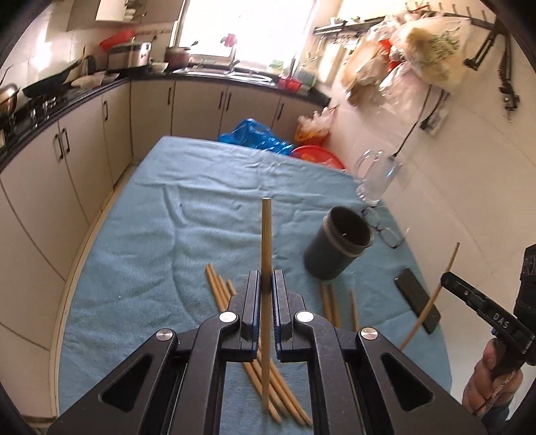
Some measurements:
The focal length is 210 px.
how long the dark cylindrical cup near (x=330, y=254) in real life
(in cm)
12.3 centimeters.

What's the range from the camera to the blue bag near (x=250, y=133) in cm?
87.3 centimeters.

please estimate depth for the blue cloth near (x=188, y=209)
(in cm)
35.1 centimeters.

